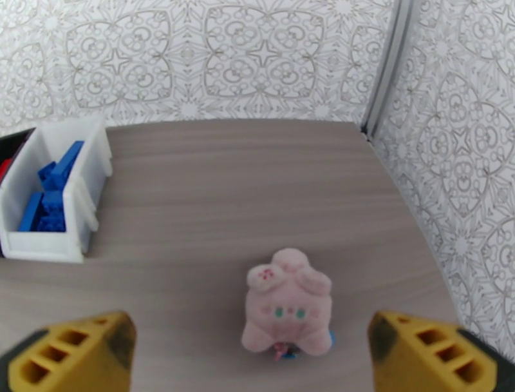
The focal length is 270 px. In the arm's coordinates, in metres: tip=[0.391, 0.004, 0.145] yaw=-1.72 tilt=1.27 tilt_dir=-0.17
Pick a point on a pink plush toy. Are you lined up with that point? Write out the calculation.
Pink plush toy: pixel (286, 303)
Going straight down, the gripper lands at: (249, 374)
Error right in the picture: about 0.027 m
Error up in the picture: about 0.051 m
Picture right, in the arm's axes = (cos(yaw), sin(yaw)) = (cos(-1.72), sin(-1.72)) = (-0.149, -0.989)
Picture up, in the arm's axes = (-sin(yaw), cos(yaw)) = (0.989, -0.149)
Move = error right * picture right + error up * picture up = 0.027 * (-0.149, -0.989) + 0.051 * (0.989, -0.149) = (0.046, -0.034) m
New position = tip + move = (0.391, 0.004) + (0.046, -0.034) = (0.437, -0.030) m
Length of the move = sqrt(0.046^2 + (-0.034)^2) = 0.057 m
Lined up (within 0.02 m)? 0.057 >= 0.02, so no
